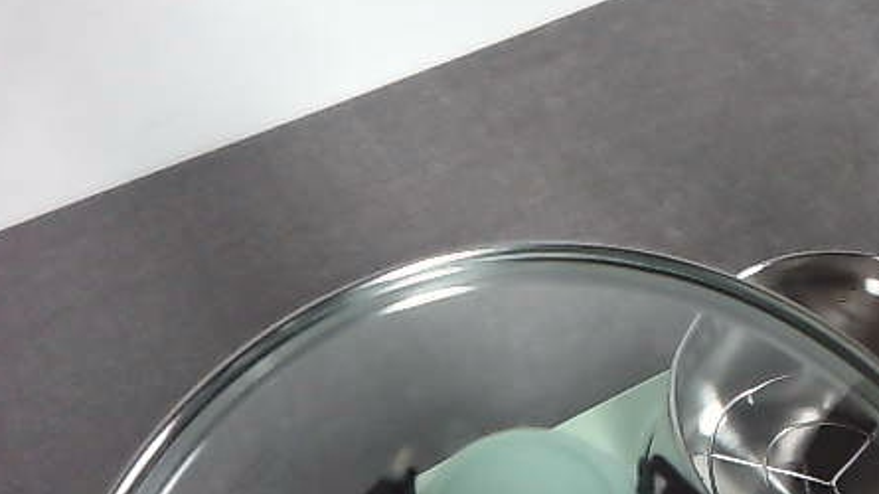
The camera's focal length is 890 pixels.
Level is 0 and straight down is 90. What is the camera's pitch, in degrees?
51
